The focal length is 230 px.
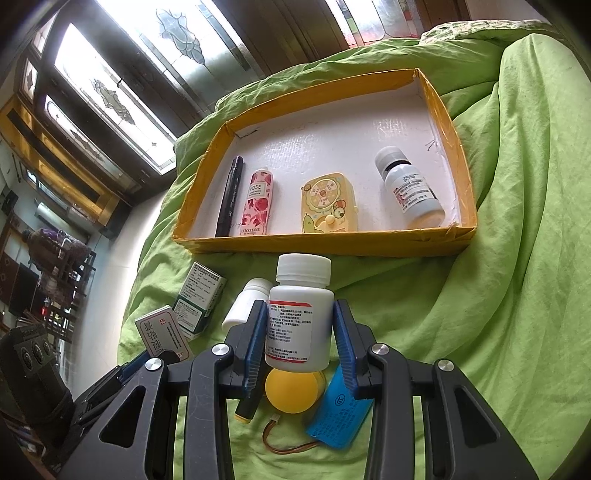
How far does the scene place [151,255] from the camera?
12.31 inches

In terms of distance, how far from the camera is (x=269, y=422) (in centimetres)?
13.9

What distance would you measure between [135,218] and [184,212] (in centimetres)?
234.5

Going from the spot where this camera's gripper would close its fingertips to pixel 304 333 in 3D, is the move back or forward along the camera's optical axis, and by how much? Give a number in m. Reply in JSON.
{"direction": "back", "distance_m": 0.027}

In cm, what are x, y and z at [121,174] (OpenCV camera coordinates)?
(-175.2, -75.1, 166.7)

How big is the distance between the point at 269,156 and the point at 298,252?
0.16 m

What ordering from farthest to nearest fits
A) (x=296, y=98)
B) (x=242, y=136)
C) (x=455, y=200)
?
(x=242, y=136) → (x=296, y=98) → (x=455, y=200)

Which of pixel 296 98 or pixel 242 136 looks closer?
pixel 296 98

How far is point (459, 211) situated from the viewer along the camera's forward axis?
0.15 metres

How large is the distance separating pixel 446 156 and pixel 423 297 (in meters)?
0.14

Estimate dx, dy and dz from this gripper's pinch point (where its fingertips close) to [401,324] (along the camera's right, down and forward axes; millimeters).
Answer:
(73, 16, 14)

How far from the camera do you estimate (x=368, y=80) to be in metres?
0.22

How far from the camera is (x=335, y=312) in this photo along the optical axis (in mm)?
110

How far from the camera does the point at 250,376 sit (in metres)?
0.07

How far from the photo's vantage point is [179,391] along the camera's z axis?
0.206ft

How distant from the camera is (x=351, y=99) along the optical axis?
0.26 metres

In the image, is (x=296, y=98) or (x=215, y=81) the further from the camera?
(x=215, y=81)

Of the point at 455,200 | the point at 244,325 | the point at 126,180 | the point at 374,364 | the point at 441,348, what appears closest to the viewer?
the point at 374,364

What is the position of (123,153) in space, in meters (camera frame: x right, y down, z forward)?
(-1.489, -0.828, 1.396)

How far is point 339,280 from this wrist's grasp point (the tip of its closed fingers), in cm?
6.5

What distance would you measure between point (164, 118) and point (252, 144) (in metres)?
1.30

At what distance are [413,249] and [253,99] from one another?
0.37 meters

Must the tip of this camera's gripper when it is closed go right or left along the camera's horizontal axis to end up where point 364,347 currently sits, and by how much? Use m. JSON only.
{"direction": "right", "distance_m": 0.025}

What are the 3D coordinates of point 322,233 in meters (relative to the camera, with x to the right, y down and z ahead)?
(0.018, -0.012, 0.160)

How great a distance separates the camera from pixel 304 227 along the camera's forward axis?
195 millimetres

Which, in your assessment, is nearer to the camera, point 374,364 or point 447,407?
point 447,407
